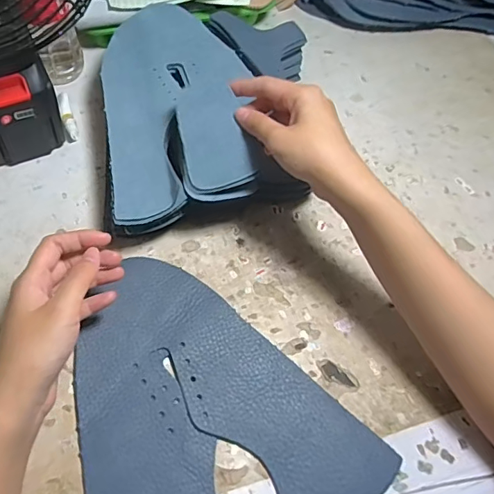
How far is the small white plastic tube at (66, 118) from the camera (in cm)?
52.4
